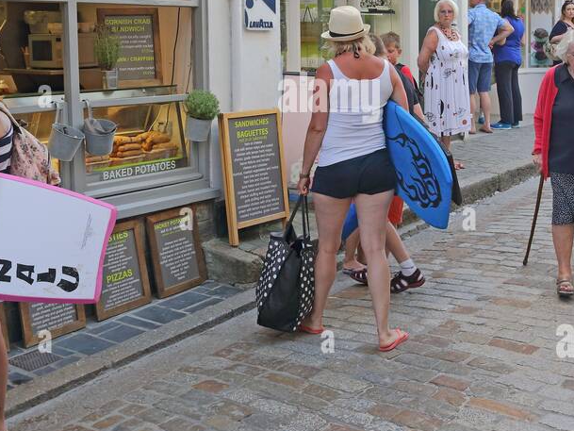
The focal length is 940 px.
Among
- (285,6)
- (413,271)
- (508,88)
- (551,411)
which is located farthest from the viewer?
(508,88)

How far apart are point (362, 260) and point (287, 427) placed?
276 centimetres

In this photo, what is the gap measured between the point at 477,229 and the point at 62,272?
4.82 metres

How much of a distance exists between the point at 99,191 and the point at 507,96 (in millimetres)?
7959

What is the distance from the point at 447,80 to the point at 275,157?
315 centimetres

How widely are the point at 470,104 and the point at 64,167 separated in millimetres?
6545

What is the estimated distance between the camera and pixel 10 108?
19.4ft

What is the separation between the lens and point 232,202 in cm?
703

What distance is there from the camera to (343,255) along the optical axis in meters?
7.19

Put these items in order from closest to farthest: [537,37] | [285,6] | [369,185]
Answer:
1. [369,185]
2. [285,6]
3. [537,37]

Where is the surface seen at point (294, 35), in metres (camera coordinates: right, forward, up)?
(0.08, 10.03, 1.95)

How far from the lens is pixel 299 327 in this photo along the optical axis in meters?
5.63

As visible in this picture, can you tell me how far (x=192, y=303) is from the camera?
6.47 metres

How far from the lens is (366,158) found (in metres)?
5.16

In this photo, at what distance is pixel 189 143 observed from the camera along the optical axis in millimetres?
7207

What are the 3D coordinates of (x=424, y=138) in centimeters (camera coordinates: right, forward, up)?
(77, 518, 43)

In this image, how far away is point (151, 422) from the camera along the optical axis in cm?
452

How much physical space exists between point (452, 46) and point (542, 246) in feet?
9.91

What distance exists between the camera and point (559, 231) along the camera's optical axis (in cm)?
613

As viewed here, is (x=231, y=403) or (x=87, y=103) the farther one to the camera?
(x=87, y=103)

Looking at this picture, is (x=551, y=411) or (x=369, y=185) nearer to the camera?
(x=551, y=411)

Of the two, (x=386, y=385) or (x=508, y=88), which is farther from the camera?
(x=508, y=88)

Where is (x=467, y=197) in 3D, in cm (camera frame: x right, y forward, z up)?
(176, 908, 17)
